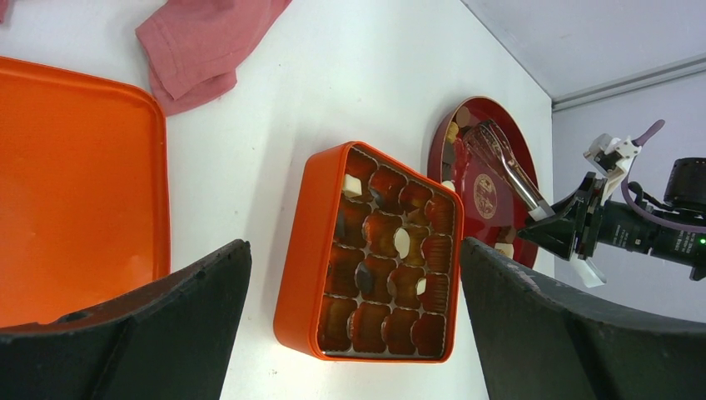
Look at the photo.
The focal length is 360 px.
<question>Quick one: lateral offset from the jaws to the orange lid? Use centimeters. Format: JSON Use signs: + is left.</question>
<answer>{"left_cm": 17.2}</answer>
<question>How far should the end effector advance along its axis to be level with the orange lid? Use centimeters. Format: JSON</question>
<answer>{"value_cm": 6.4}</answer>
